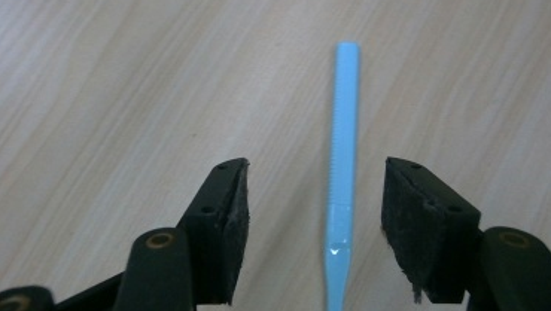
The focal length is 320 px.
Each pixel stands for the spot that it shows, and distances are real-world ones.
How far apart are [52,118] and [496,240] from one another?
0.194 meters

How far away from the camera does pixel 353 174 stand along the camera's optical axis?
15.5 centimetres

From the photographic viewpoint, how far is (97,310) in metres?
0.063

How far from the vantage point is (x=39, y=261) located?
157mm

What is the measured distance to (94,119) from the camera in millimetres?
168

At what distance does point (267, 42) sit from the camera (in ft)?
0.564

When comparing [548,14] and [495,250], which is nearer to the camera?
[495,250]

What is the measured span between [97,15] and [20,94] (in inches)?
2.25

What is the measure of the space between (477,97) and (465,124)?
0.016 meters

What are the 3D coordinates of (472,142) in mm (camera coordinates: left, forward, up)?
(-100, 158, 7)

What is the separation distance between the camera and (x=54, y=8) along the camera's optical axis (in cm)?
18.1

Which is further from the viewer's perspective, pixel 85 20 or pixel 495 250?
pixel 85 20

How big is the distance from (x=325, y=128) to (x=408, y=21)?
75mm

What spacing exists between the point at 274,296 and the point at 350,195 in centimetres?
5.9

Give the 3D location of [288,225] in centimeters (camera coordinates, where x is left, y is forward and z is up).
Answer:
(-0.6, 15.5, -3.4)

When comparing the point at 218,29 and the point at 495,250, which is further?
the point at 218,29

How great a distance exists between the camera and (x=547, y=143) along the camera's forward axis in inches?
6.16

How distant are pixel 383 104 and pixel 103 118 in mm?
143

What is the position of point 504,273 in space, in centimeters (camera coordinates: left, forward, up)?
(-4.2, 5.6, -2.1)

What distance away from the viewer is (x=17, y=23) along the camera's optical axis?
0.590 ft

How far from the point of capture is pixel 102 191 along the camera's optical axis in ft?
0.530
